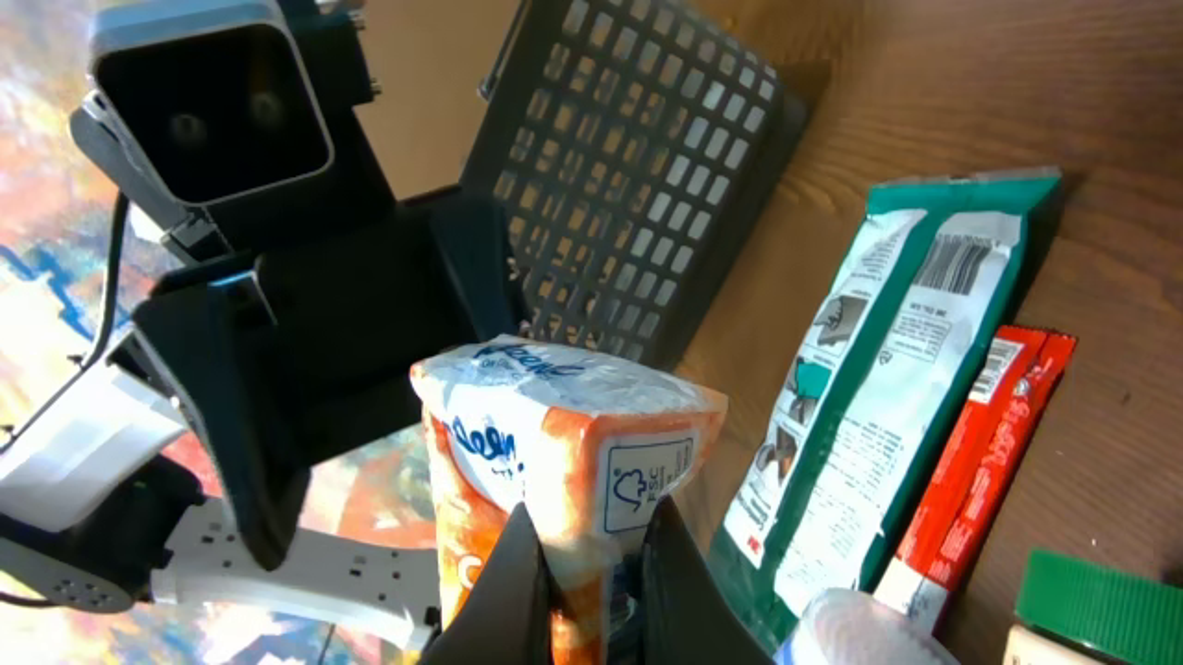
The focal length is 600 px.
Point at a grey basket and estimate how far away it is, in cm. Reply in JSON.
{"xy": [642, 122], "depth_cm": 51.9}
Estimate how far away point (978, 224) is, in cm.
30.9
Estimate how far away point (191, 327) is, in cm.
14.4
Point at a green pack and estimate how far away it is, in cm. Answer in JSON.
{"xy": [910, 313], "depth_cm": 32.7}
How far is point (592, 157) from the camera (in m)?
0.521
